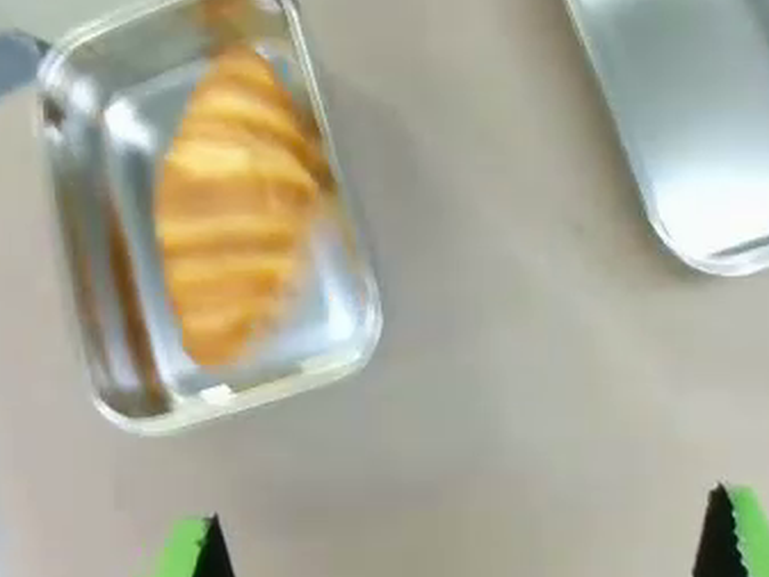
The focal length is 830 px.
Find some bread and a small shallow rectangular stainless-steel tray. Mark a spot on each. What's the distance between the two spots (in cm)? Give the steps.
Bread: at (243, 188), depth ≈ 34.1 cm
Small shallow rectangular stainless-steel tray: at (763, 122), depth ≈ 35.8 cm
Offset in the image plane ≈ 23.9 cm
Depth offset = 35.8 − 34.1 = 1.7 cm
Total distance = √(offset in the image plane² + depth offset²) = √(23.9² + 1.7²) = 24.0 cm
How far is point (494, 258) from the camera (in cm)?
36.9
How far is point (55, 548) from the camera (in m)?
0.38
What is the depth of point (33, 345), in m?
0.39
